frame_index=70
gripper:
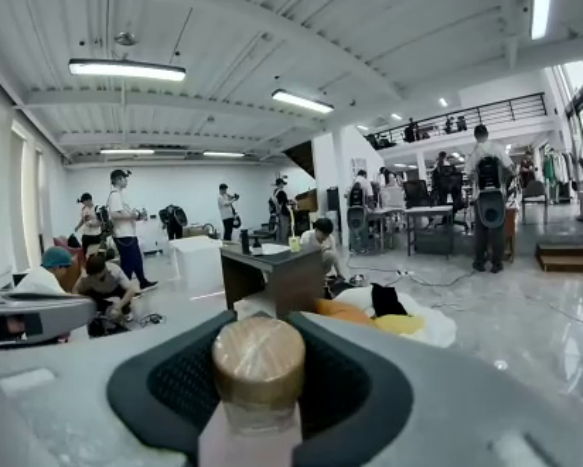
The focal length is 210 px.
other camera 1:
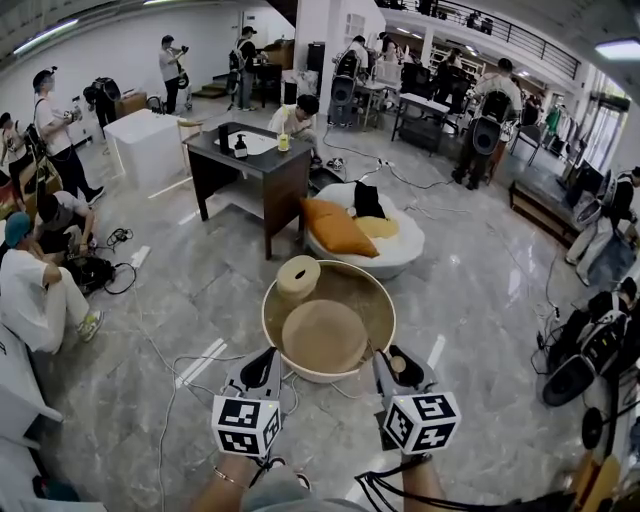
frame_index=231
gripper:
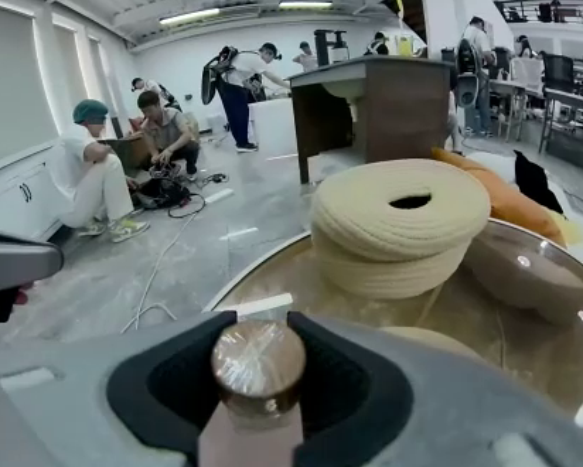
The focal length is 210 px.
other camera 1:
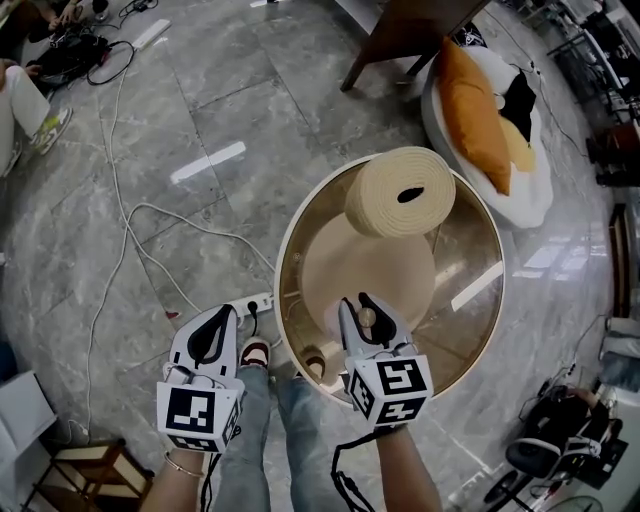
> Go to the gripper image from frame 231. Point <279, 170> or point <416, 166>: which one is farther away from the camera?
point <279, 170>
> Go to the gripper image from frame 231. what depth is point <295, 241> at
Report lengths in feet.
1.1
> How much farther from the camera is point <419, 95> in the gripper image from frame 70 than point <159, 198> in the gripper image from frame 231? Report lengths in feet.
4.8
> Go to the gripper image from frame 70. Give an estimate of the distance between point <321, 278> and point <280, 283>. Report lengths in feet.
1.3
